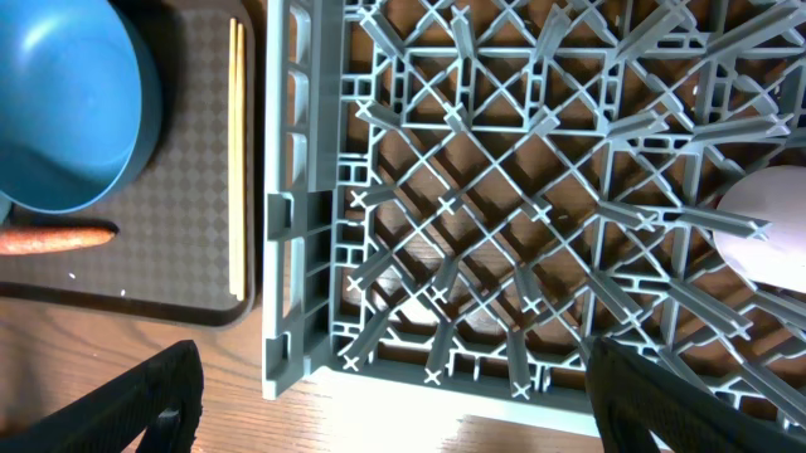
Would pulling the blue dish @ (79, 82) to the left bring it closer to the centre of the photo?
no
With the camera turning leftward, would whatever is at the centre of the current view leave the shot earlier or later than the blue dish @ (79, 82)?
earlier
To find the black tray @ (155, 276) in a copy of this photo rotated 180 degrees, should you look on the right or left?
right
